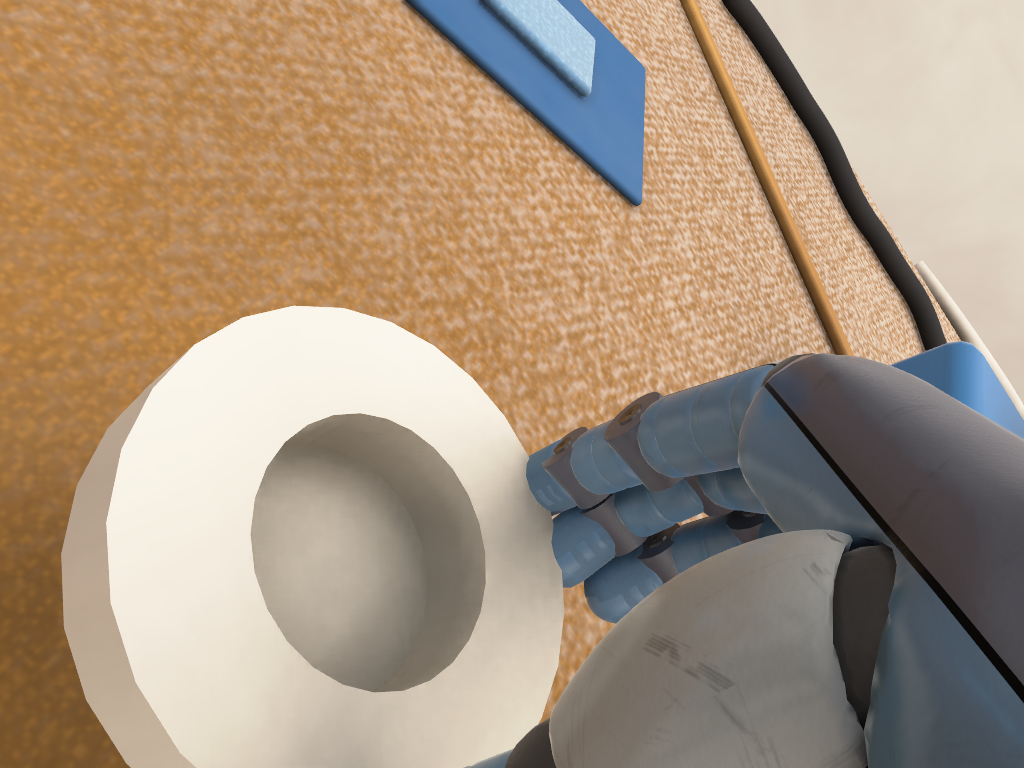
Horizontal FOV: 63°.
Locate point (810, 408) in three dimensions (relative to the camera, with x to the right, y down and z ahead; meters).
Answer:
(0.036, 0.003, 0.102)

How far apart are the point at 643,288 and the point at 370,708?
0.277 m

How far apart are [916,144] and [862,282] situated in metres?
2.116

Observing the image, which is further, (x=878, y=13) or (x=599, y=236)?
(x=878, y=13)

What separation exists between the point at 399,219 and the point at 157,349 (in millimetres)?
103

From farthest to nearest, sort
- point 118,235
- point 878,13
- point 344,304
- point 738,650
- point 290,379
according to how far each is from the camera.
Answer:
point 878,13
point 344,304
point 118,235
point 290,379
point 738,650

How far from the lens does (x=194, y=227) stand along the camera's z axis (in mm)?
223

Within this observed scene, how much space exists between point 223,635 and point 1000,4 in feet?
8.589

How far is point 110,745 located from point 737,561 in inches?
5.54

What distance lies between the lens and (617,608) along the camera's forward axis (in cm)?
17.5

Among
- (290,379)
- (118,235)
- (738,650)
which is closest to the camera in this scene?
(738,650)

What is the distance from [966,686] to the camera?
0.197ft

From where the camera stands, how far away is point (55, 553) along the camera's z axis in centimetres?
17.0

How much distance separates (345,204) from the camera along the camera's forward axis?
0.871 ft

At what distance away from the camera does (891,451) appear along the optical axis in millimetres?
86

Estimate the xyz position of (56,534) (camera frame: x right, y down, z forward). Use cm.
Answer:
(-9.3, 3.1, 17.2)

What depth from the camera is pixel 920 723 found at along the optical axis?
0.063m

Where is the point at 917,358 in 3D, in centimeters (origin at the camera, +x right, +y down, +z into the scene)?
(19.8, -1.2, 41.1)

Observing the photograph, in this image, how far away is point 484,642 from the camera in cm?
15.2

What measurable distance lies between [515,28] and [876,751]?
354 millimetres

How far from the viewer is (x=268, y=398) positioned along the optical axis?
5.49 inches

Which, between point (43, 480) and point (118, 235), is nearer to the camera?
point (43, 480)

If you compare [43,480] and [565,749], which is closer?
[565,749]
